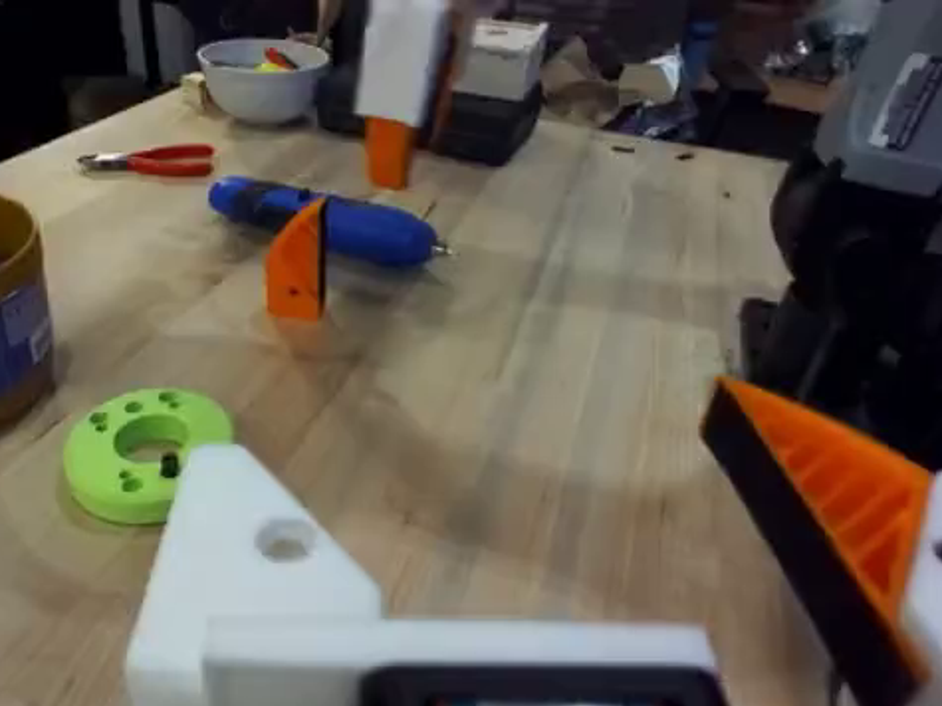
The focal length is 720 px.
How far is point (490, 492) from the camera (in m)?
0.394
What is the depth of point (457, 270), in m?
0.597
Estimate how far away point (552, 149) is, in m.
0.846
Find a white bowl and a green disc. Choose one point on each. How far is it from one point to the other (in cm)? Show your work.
White bowl: at (264, 98), depth ≈ 80.8 cm
Green disc: at (123, 486), depth ≈ 35.9 cm
Gap across the image ≈ 35.9 cm
Depth gap = 80.8 - 35.9 = 44.9 cm
Straight-line distance = √(gap across the image² + depth gap²) = √(35.9² + 44.9²) = 57.5 cm
